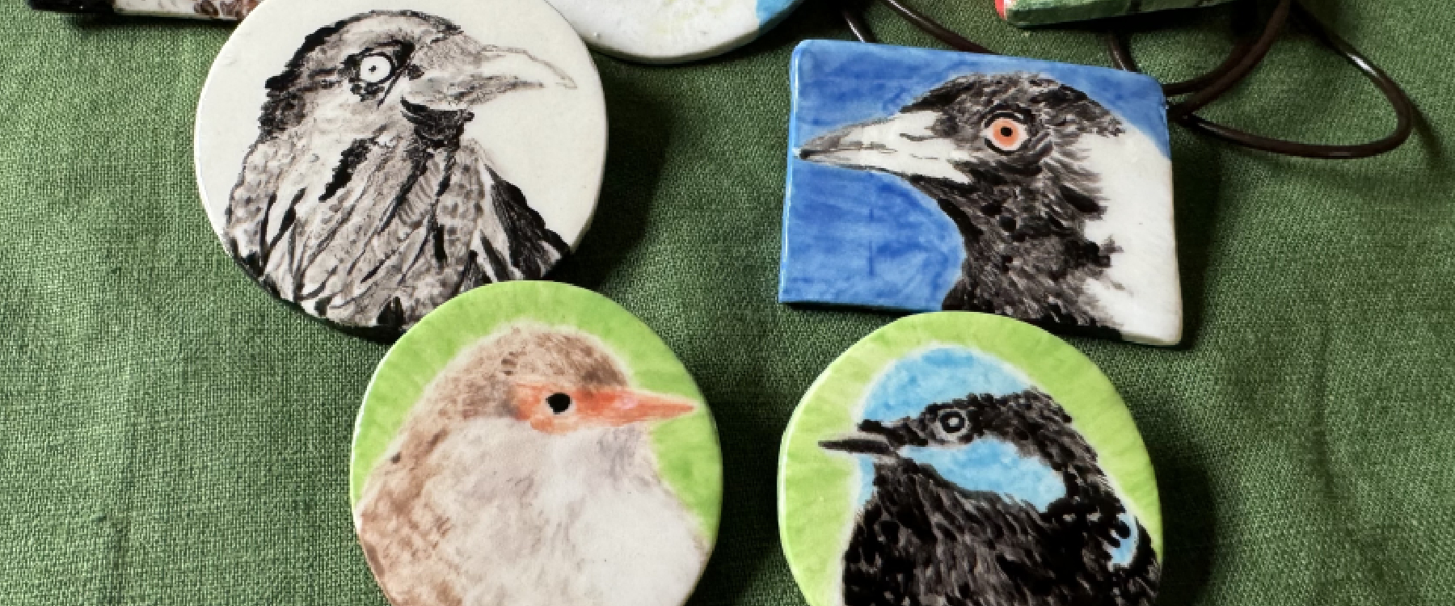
camera depth of the rectangular ceramic pendant @ (980, 189): 14 cm
